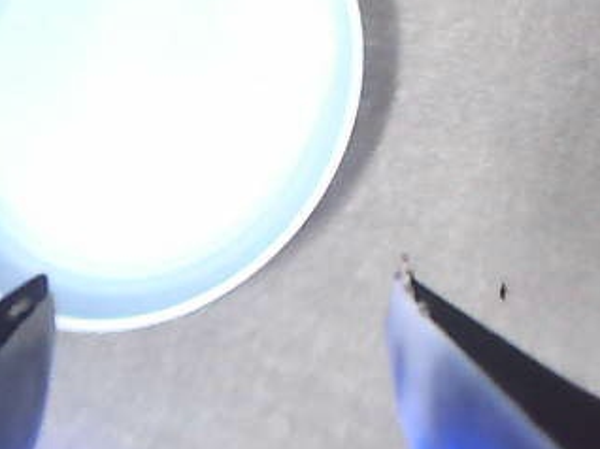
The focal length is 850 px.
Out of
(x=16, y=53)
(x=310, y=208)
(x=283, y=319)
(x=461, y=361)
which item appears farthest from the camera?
(x=16, y=53)

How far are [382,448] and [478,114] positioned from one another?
125mm

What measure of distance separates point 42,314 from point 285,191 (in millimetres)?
216

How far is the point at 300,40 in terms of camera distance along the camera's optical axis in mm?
337

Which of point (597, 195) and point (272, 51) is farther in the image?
point (272, 51)

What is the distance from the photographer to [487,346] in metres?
0.110

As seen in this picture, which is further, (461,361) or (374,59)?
(374,59)

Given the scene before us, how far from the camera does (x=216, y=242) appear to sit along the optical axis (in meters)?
0.334

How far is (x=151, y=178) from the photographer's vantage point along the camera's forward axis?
34.2 centimetres

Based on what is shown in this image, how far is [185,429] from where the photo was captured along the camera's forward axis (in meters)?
0.328

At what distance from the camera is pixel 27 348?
0.111m

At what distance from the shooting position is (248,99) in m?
0.338

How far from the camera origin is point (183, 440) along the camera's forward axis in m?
0.327

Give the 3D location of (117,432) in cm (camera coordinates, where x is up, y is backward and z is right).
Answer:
(-8.0, -33.3, -7.0)

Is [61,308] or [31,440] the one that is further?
[61,308]

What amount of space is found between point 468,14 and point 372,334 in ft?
0.414

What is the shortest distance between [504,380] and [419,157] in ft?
0.745

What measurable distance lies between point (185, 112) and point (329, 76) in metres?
0.060

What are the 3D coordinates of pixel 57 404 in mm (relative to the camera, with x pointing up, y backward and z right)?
(-71, -339, -96)

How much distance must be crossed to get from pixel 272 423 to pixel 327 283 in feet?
0.179

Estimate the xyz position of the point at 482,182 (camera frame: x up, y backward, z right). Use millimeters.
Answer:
(16, -317, 66)

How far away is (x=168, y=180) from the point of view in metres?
0.340

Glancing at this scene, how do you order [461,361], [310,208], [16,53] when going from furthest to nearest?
[16,53], [310,208], [461,361]
